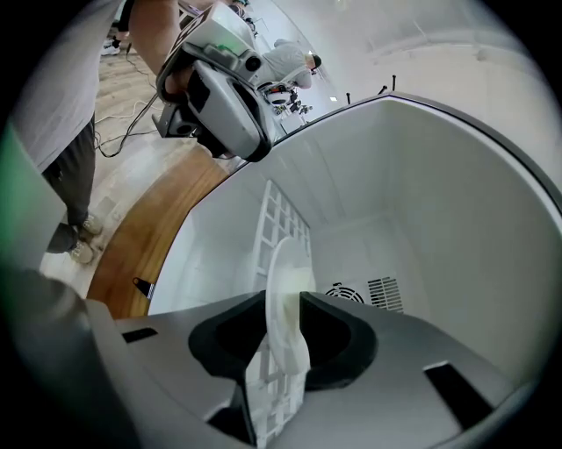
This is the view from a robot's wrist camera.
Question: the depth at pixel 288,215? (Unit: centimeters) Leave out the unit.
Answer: 22.6

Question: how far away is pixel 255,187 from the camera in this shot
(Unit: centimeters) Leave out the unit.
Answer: 21.8

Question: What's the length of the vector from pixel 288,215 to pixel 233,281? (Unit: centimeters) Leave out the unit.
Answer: 23.7

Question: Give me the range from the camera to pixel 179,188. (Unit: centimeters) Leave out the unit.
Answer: 33.1

